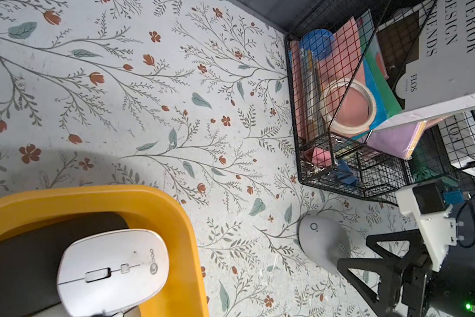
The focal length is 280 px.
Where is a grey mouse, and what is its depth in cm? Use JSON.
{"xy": [321, 239], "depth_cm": 40.6}
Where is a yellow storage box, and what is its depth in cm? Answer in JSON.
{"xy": [188, 308], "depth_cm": 24.7}
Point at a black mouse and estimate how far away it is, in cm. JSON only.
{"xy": [16, 265], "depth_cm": 20.8}
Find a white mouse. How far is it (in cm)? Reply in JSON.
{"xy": [112, 271], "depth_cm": 21.1}
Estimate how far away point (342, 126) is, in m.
0.439
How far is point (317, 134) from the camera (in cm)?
46.1
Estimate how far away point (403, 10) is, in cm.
47.0
